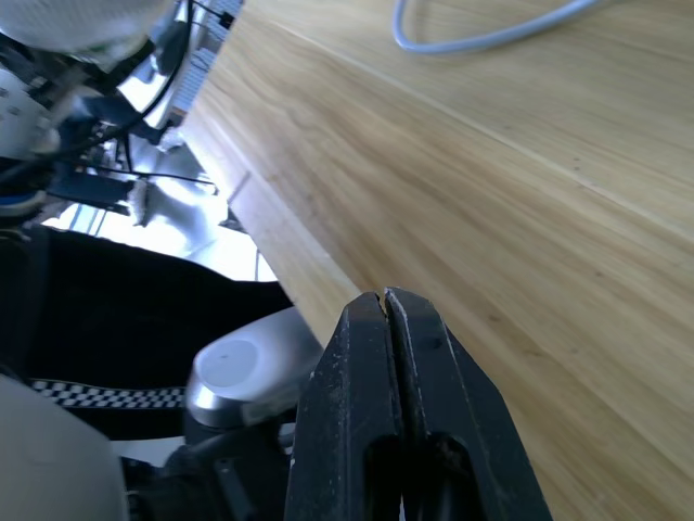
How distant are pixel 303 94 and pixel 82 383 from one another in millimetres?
494

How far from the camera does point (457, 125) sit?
262 millimetres

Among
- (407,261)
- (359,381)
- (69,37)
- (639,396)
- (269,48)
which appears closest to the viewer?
(359,381)

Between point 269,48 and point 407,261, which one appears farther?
point 269,48

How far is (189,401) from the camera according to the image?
402 mm

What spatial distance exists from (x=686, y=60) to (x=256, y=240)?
326 millimetres

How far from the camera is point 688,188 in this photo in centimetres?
17.5

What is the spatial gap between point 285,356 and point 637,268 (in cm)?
30.0

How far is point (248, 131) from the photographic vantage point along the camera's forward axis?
45.7cm

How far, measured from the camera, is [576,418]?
0.589 ft

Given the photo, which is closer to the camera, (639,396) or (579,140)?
(639,396)

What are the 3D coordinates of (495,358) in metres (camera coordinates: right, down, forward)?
(0.074, 0.050, 0.210)

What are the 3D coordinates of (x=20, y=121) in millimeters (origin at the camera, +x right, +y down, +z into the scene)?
(-206, -86, 264)

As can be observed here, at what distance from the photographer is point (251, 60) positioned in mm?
500

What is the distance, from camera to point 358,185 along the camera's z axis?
1.019 ft

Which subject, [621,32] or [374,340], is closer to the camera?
[374,340]

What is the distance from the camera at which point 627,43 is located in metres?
0.21

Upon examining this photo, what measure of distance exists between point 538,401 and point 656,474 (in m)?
0.05

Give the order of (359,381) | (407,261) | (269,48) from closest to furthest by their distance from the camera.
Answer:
1. (359,381)
2. (407,261)
3. (269,48)

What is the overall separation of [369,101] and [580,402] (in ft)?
0.82

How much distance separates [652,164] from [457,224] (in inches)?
3.77

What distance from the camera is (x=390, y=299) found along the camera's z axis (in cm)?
9.3

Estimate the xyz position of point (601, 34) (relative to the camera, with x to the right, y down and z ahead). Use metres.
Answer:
(0.135, -0.118, 0.220)
